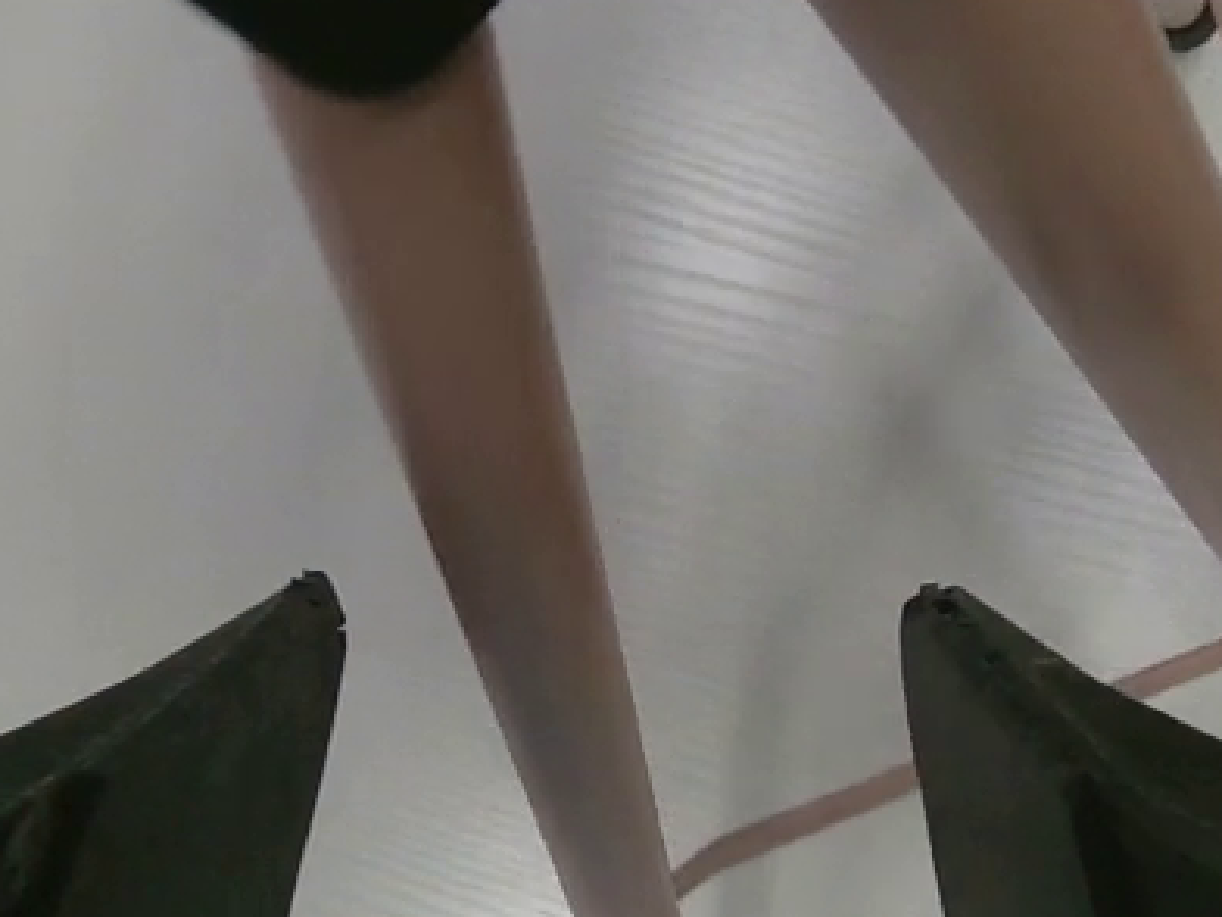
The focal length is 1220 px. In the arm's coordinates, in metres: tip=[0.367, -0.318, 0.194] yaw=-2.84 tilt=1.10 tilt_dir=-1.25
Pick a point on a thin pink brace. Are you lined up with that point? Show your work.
Thin pink brace: at (784, 828)
Where the gripper would land if lowered vertically: (626, 621)
Error right in the image ~ 0.024 m
Error up in the image ~ -0.036 m
Image right, in the arm's axes = (cos(yaw), sin(yaw)) = (cos(-2.84), sin(-2.84)) = (-0.955, -0.297)
Image up, in the arm's axes = (-sin(yaw), cos(yaw)) = (0.297, -0.955)
Move = error right * image right + error up * image up = 0.024 * (-0.955, -0.297) + (-0.036) * (0.297, -0.955) = (-0.034, 0.027) m
Target = tip + move = (0.367, -0.318) + (-0.034, 0.027) = (0.333, -0.291) m
Length of the move = sqrt((-0.034)**2 + 0.027**2) = 0.043 m
Lined up (within 0.02 m)? 0.043 >= 0.02, so no
